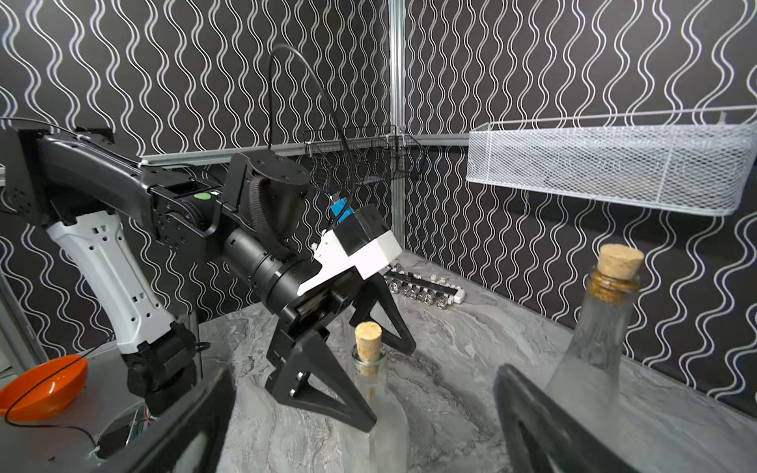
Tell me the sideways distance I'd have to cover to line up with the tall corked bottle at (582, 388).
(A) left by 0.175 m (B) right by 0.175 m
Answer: B
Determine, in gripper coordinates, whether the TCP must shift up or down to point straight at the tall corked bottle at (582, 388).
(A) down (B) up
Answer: A
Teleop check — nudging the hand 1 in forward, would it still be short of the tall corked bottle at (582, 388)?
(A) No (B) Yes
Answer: B
